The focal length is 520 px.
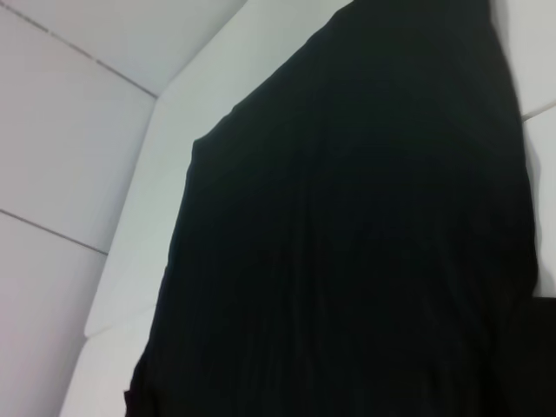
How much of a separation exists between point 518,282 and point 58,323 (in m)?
0.865

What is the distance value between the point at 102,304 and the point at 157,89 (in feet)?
1.825

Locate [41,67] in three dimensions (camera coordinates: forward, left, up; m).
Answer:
(1.096, 0.500, 0.294)

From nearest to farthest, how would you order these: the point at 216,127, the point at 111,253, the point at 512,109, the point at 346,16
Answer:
1. the point at 512,109
2. the point at 346,16
3. the point at 216,127
4. the point at 111,253

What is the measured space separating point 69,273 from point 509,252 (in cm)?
87.6

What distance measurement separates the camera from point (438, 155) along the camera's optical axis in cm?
41.5

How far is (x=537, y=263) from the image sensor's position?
316mm

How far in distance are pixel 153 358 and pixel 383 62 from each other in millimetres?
438

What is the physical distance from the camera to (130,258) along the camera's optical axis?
35.84 inches

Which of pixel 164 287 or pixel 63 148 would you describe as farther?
pixel 63 148

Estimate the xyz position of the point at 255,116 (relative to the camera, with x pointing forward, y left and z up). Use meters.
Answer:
(0.740, 0.039, 0.131)

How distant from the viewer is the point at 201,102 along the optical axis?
0.978m

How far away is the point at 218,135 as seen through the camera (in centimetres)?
82.6

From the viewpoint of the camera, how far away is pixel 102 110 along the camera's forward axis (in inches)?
45.72

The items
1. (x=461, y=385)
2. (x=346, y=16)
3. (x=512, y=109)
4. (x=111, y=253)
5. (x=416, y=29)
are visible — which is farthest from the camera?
(x=111, y=253)

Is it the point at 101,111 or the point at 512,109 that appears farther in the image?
the point at 101,111

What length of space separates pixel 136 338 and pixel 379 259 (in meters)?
0.450

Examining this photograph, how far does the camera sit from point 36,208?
1005 mm

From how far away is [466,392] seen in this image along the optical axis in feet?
1.003

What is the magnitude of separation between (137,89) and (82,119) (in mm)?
170

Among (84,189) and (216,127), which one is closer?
(216,127)

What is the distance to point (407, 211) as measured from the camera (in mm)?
413

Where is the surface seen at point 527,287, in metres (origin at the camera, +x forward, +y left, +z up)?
(0.309, -0.142, -0.046)
